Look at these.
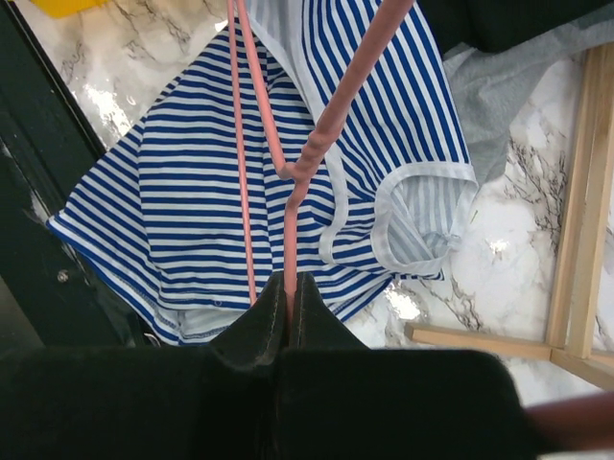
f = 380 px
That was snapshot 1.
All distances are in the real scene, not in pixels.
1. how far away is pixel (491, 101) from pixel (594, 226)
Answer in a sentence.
A string stretched from pixel (594, 226) to pixel (491, 101) would measure 13.5 cm.
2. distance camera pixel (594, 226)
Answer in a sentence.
Seen from the camera, pixel (594, 226) lies at a depth of 31.1 cm.
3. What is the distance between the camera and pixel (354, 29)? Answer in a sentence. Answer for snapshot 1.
Pixel (354, 29) appears at a camera distance of 27.4 cm.
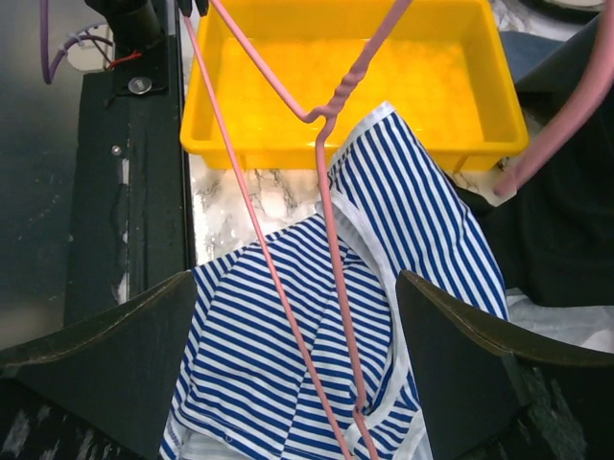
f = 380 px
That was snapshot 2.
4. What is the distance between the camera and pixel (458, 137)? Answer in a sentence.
From the lens, pixel (458, 137) is about 47.2 cm away.
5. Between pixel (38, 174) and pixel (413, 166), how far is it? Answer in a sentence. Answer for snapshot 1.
Between pixel (413, 166) and pixel (38, 174), the distance is 33.1 cm.
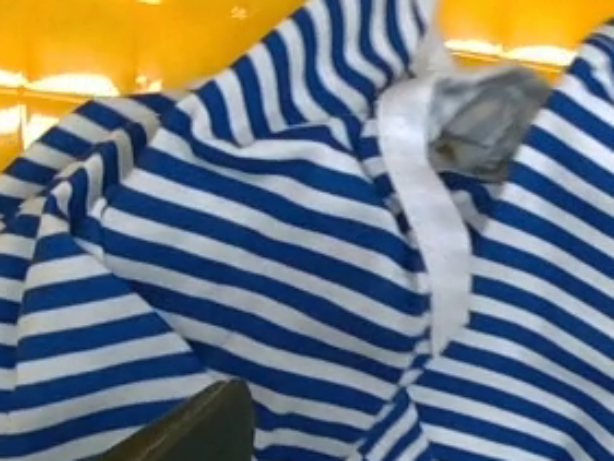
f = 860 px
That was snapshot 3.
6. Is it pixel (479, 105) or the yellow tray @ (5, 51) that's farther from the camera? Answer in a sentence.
Between pixel (479, 105) and the yellow tray @ (5, 51), the object deeper in the scene is the yellow tray @ (5, 51).
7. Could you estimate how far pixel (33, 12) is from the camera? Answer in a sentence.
In this image, the depth of pixel (33, 12) is roughly 24.2 cm.
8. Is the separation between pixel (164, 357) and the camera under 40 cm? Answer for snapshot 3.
Yes.
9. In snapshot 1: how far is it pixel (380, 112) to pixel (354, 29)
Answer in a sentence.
The distance of pixel (380, 112) from pixel (354, 29) is about 6.3 cm.
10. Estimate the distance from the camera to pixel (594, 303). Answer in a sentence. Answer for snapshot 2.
The estimated depth of pixel (594, 303) from the camera is 30.3 cm.
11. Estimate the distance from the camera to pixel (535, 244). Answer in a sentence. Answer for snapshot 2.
The z-distance from the camera to pixel (535, 244) is 31.2 cm.
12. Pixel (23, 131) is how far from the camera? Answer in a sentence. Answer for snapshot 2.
Pixel (23, 131) has a depth from the camera of 46.6 cm.
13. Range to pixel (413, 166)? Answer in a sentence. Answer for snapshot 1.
The image puts pixel (413, 166) at a depth of 31.6 cm.
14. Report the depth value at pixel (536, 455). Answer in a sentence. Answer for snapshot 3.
Seen from the camera, pixel (536, 455) lies at a depth of 22.5 cm.
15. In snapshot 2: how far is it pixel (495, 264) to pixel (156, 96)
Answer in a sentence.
From pixel (495, 264) to pixel (156, 96) it is 45.1 cm.
